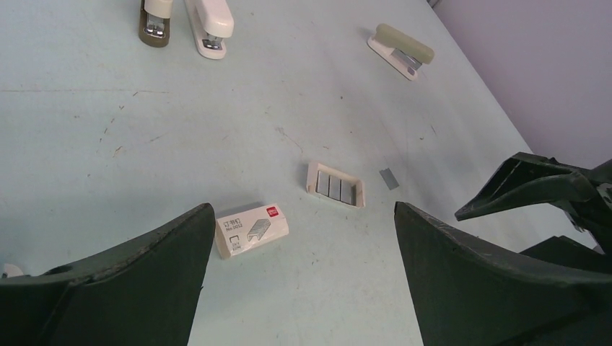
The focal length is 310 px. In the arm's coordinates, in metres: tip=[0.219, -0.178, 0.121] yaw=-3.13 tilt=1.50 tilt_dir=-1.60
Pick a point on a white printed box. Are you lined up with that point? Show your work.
White printed box: pixel (249, 228)
Going straight down, the gripper lands at: (231, 274)
Error right in the image ≈ 0.003 m
Error up in the image ≈ 0.030 m
Image right, in the arm's axes = (cos(yaw), sin(yaw)) = (cos(-3.13), sin(-3.13)) = (-1.000, -0.012)
Image up, in the arm's axes = (-sin(yaw), cos(yaw)) = (0.012, -1.000)
Move = error right × image right + error up × image up = 0.003 × (-1.000, -0.012) + 0.030 × (0.012, -1.000) = (-0.003, -0.030) m
Target = tip + move = (0.219, -0.178) + (-0.003, -0.030) = (0.216, -0.208) m
Distance to move = √((-0.003)² + (-0.030)²) = 0.030 m
Lined up (within 0.02 m)? 0.030 ≥ 0.02, so no
